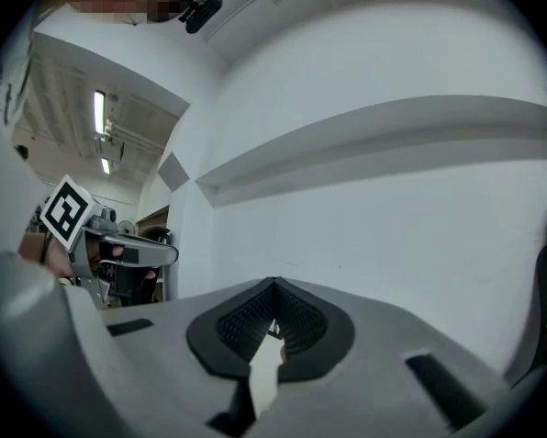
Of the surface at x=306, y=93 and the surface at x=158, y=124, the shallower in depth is the surface at x=306, y=93.
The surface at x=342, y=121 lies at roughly 14 inches from the camera.
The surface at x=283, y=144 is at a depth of 19 inches.
